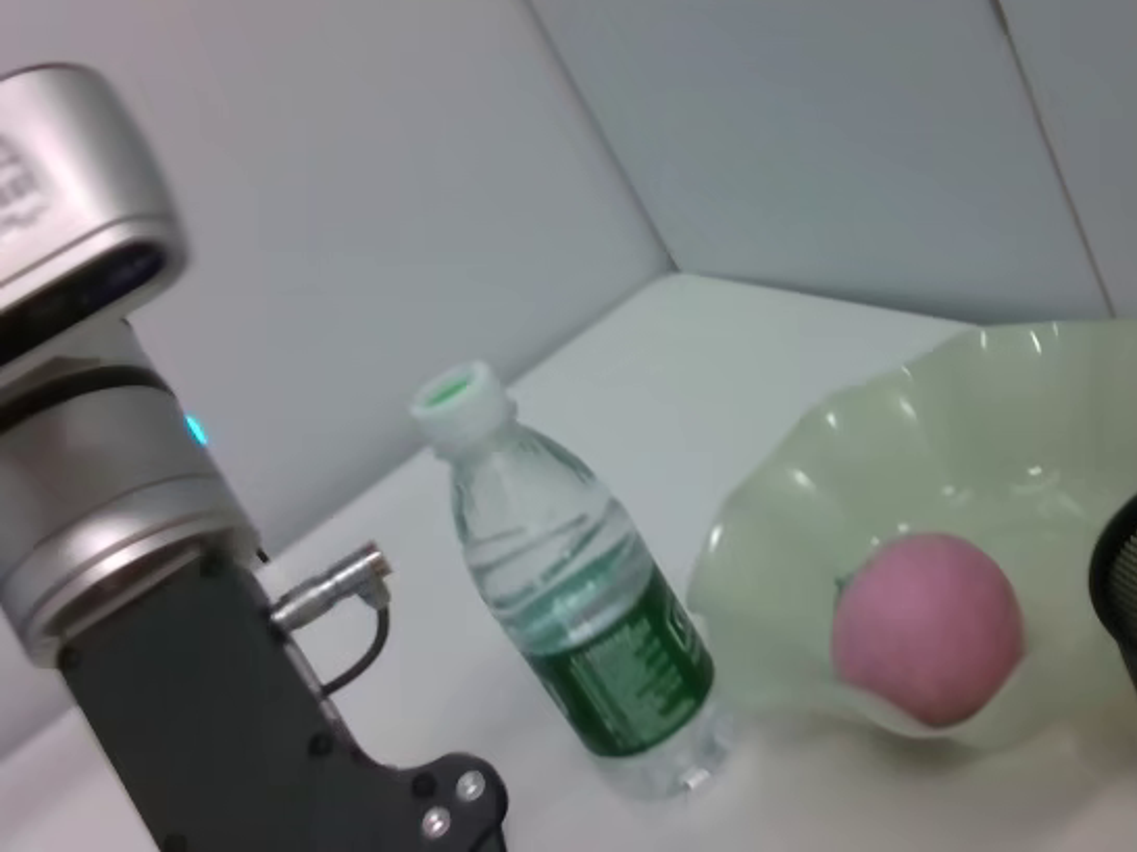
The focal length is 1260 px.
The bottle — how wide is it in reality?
58 millimeters
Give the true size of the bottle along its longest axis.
182 millimeters
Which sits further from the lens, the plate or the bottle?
the plate
